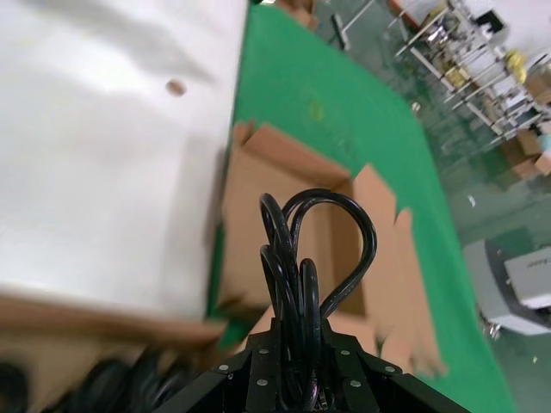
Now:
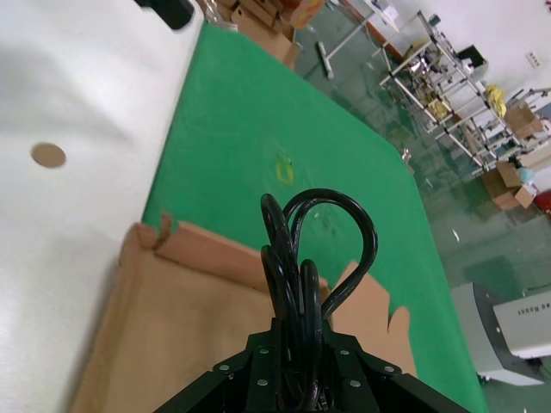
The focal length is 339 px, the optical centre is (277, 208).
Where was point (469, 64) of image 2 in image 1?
[488, 30]
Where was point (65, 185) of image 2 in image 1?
[186, 106]
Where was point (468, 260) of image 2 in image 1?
[484, 224]
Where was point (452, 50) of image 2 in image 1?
[469, 16]
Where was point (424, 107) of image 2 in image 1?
[441, 77]
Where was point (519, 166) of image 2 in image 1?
[540, 133]
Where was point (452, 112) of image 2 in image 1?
[470, 80]
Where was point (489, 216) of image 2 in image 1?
[509, 185]
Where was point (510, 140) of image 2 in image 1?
[532, 107]
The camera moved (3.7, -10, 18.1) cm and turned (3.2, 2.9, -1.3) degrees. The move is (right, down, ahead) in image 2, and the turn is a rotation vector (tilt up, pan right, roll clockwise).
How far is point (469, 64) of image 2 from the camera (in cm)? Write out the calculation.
Same point in image 1: (488, 30)
Lens distortion: small
Without the rotation = (488, 30) rotated by (-3.2, -2.9, 1.3) degrees = (463, 63)
Disparity in x = 463 - 469 = -6 px, too small to triangulate
Depth: about 380.0 cm
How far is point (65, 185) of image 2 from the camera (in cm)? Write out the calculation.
Same point in image 1: (186, 106)
Lens distortion: small
Without the rotation = (186, 106) rotated by (-3.2, -2.9, 1.3) degrees = (171, 123)
Disparity in x = 171 - 65 = 106 px
Pixels from centre = 171 - 277 = -106 px
Depth = (focal length * move right - pixels from centre * move ahead) / disparity = (339 * 3.7 - (-106) * 18.1) / 106 = (1254.3 - (-1918.6)) / 106 = 3172.9 / 106 = 29.9 cm
